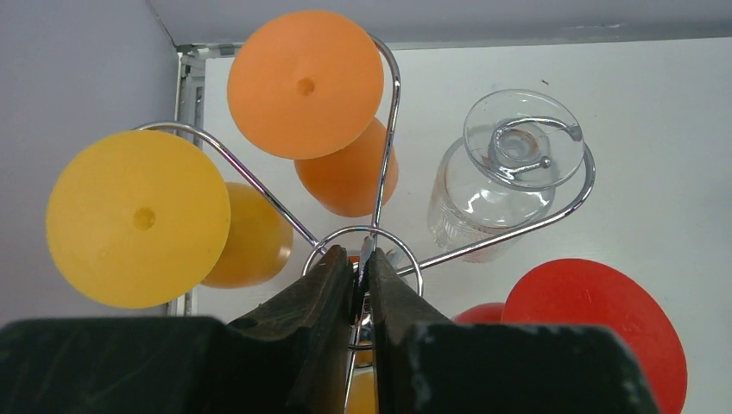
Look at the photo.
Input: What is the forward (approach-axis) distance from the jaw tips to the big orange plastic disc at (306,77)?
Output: 7.9 cm
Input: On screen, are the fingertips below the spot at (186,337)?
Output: no
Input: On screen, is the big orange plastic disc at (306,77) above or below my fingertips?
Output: above
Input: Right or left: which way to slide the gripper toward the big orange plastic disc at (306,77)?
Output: left
